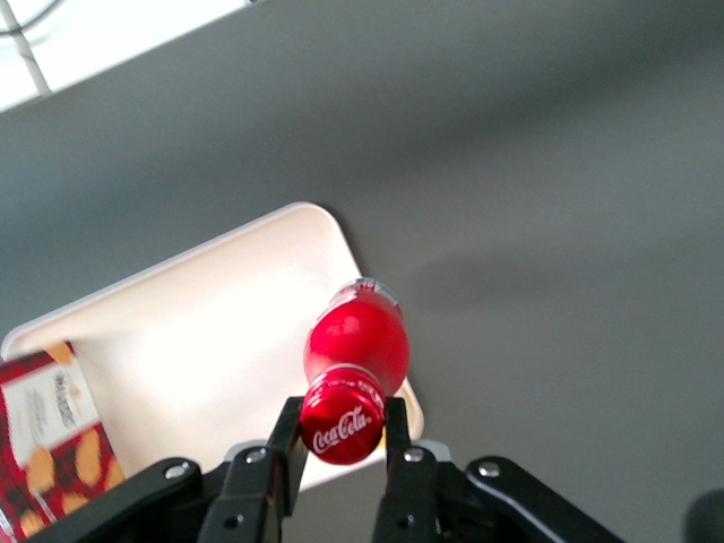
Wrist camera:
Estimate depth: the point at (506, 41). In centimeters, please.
39.9 cm
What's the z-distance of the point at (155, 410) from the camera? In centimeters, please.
44.2 cm
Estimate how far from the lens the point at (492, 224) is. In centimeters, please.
41.6 cm
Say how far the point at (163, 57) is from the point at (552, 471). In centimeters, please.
55.9 cm
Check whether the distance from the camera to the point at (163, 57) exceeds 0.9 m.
nope
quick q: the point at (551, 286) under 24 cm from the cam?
nope
